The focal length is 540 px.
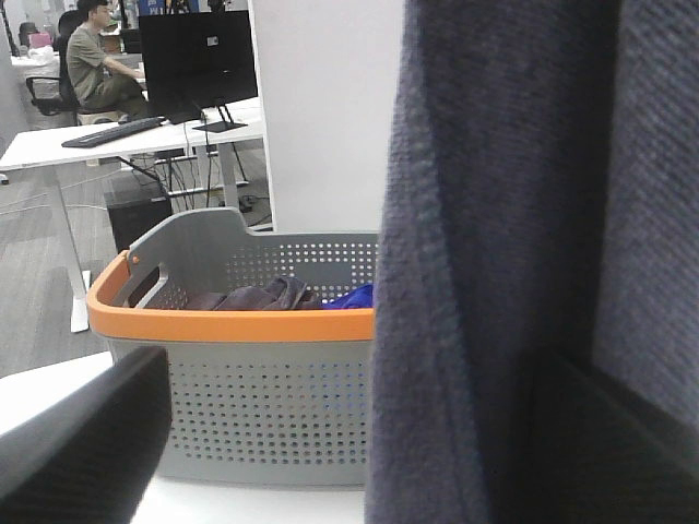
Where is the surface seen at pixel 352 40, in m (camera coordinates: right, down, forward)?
(0.003, -0.253, 0.688)

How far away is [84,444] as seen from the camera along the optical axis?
0.277ft

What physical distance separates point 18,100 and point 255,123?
315.6cm

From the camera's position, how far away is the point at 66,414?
8.7cm

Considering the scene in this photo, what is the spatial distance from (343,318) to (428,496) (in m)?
0.317

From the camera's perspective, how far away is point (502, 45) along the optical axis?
8.7 cm

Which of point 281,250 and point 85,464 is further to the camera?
point 281,250

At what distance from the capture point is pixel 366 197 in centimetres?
76.4

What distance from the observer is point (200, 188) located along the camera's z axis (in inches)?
127.44

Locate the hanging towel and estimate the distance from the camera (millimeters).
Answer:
(492, 218), 96 millimeters

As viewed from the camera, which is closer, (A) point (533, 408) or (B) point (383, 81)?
(A) point (533, 408)

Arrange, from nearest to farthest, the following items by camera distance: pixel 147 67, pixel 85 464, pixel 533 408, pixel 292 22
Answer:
1. pixel 85 464
2. pixel 533 408
3. pixel 292 22
4. pixel 147 67

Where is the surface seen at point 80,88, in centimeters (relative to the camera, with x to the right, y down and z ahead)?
(-186.0, -106.4, 381.2)

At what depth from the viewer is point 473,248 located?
3.80 inches

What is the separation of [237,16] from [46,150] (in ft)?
2.939

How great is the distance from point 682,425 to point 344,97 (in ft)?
2.193

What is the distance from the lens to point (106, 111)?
13.005 ft

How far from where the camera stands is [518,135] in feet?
0.305
